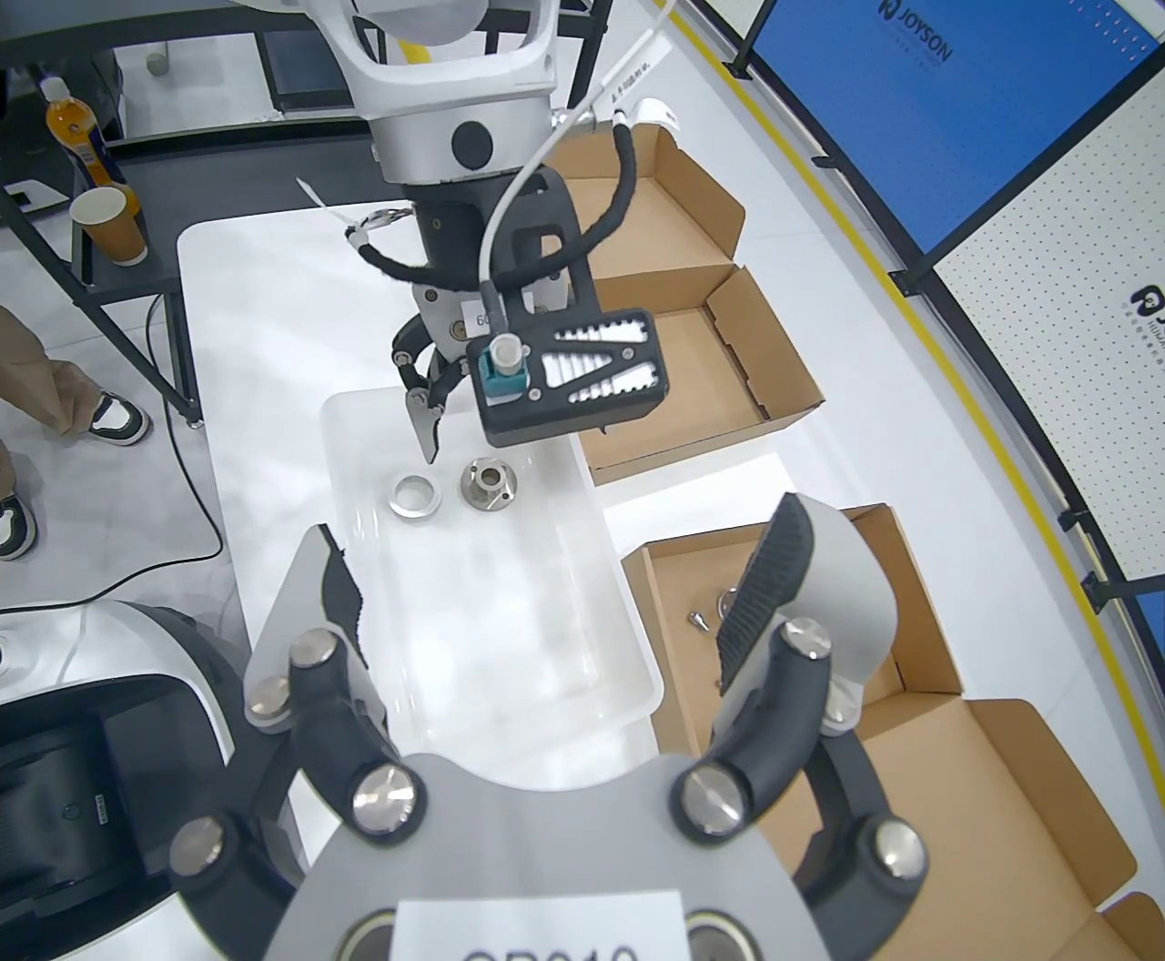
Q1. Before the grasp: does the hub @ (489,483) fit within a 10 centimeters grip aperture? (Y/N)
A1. Y

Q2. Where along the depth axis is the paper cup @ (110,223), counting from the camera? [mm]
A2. about 571 millimeters

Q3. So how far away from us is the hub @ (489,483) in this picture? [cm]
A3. about 43 centimeters

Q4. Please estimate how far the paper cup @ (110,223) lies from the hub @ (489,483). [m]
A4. about 0.69 meters

